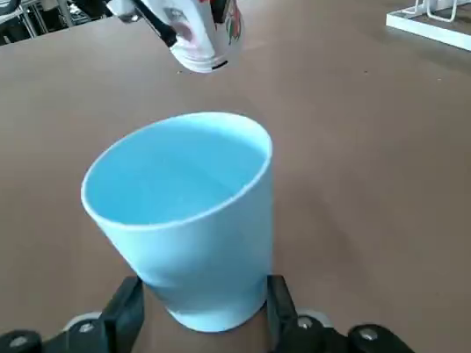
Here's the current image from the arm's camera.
Q: I'm about to grab the cup at [177, 194]. How wide is it? Reply in plain English.
A: Around 6.5 cm across.
Q: Let me know the length of the cup at [177, 194]. Reply in plain English.
A: Somewhere around 9.4 cm.
Q: In this picture, how far from the camera is the cup at [177, 194]? Reply in plain English.
A: It's 17.4 cm away.
